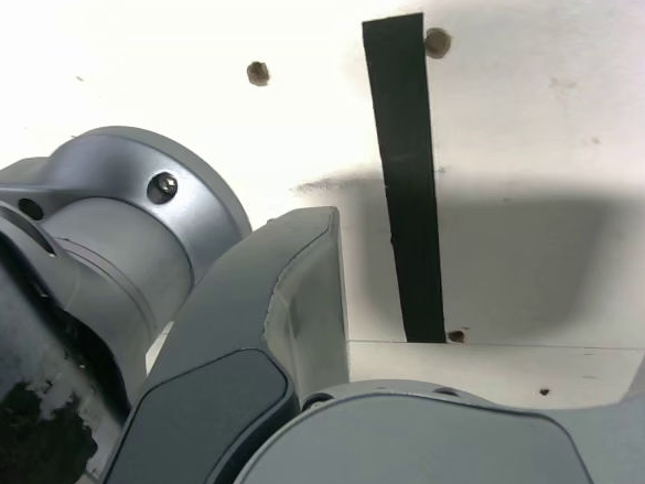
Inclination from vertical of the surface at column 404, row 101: 89°
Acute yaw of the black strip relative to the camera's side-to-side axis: 78°
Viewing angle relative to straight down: 37°
